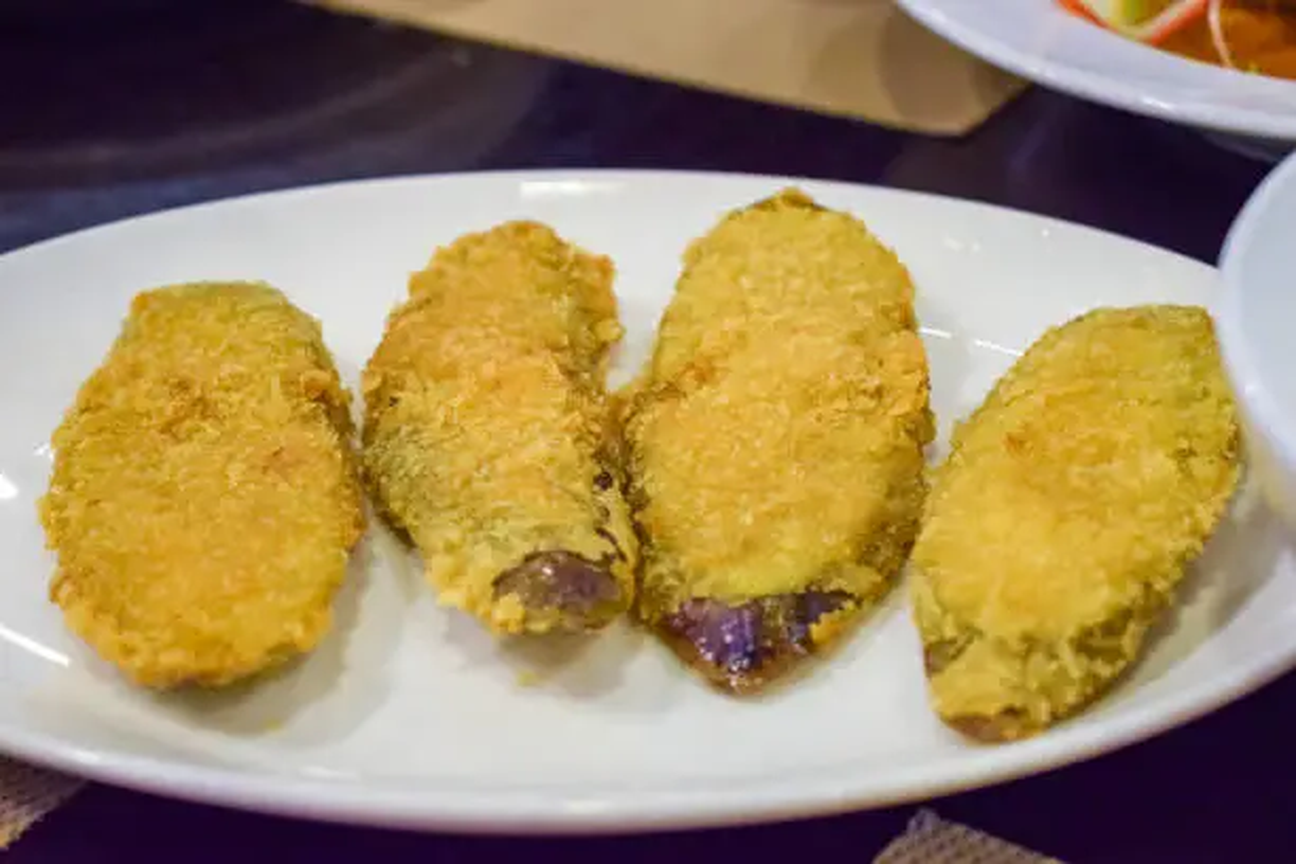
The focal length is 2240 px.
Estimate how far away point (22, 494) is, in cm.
41.9
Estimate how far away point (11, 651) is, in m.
0.384
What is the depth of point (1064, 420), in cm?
40.1
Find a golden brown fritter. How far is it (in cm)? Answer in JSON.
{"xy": [778, 441], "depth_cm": 41.1}
